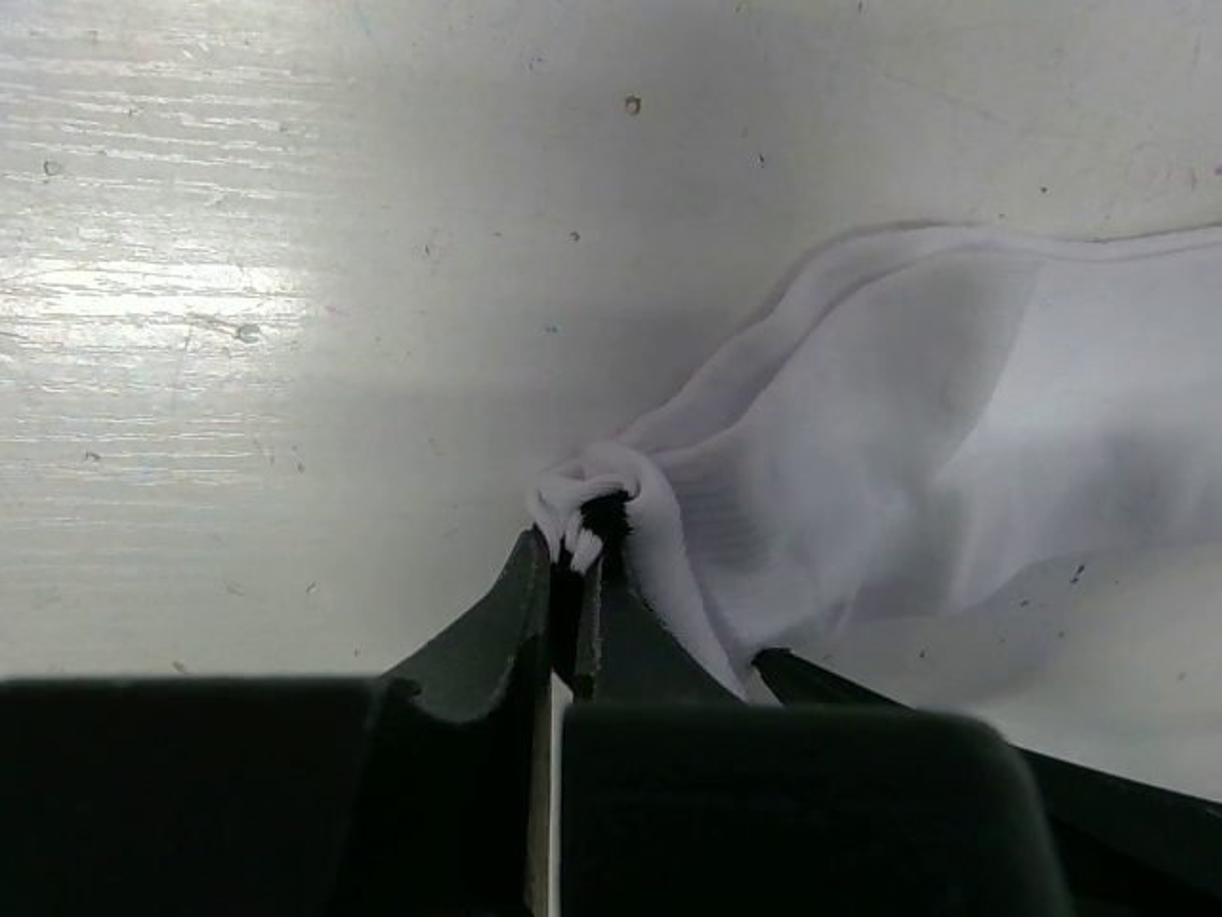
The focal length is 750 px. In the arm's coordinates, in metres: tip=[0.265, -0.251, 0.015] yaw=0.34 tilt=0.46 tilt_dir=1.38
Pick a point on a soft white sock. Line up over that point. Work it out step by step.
Soft white sock: at (961, 405)
Spot straight below the gripper: (568, 524)
Gap right in the image ≈ 0.087 m
Gap up in the image ≈ 0.021 m
Image right, in the arm's axes = (cos(yaw), sin(yaw)) = (cos(0.34), sin(0.34)) = (0.943, 0.333)
Image up, in the arm's axes = (-sin(yaw), cos(yaw)) = (-0.333, 0.943)
Move = gap right * image right + gap up * image up = 0.087 * (0.943, 0.333) + 0.021 * (-0.333, 0.943) = (0.075, 0.049) m
Goal = tip + move = (0.265, -0.251) + (0.075, 0.049) = (0.340, -0.202) m
Length of the move = sqrt(0.075^2 + 0.049^2) = 0.090 m
Already lined up (within 0.02 m)? 0.090 >= 0.02, so no
